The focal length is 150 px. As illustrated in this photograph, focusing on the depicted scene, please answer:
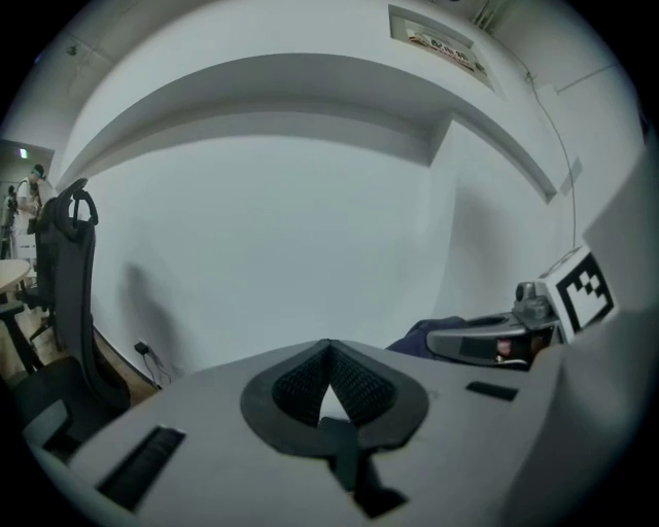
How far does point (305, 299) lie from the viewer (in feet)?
1.412

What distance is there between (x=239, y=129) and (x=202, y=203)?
257 mm

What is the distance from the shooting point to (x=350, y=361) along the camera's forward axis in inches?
3.18

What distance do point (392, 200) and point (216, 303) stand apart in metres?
0.617

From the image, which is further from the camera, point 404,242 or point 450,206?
point 404,242

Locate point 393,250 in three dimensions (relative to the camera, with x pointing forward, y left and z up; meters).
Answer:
(0.413, -0.179, 0.035)

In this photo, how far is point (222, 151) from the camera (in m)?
0.358

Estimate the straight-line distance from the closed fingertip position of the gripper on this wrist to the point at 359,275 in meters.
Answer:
0.322

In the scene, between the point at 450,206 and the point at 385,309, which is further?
the point at 385,309

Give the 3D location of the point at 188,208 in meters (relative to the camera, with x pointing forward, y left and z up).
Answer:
(0.380, 0.449, 0.175)

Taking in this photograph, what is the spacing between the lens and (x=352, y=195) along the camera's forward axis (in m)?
0.389

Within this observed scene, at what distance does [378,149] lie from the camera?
0.369 meters

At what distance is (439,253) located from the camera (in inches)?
13.18

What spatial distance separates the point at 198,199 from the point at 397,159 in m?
0.611

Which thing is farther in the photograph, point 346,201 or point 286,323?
point 286,323

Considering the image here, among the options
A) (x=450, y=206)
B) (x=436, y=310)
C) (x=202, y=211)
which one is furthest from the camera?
(x=202, y=211)

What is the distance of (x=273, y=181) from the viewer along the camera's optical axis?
37.9 centimetres

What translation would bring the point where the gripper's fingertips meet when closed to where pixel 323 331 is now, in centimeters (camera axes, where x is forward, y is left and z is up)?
(33.7, 2.5, -15.6)

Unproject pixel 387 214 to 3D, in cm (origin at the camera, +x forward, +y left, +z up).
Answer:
(39.8, -15.8, 13.2)

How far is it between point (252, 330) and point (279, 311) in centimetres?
12.3

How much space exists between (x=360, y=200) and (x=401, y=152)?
7.73 inches

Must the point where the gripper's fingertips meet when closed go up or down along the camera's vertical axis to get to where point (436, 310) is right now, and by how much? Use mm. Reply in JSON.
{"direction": "down", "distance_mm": 69}

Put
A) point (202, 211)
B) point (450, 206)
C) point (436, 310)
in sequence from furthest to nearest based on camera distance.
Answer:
point (202, 211) → point (436, 310) → point (450, 206)

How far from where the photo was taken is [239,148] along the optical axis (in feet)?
1.178

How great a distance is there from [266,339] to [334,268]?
1.041 ft

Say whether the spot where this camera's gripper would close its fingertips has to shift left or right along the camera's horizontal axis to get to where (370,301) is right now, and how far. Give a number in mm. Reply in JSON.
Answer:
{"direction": "right", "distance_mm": 109}

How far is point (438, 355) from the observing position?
13.1 cm
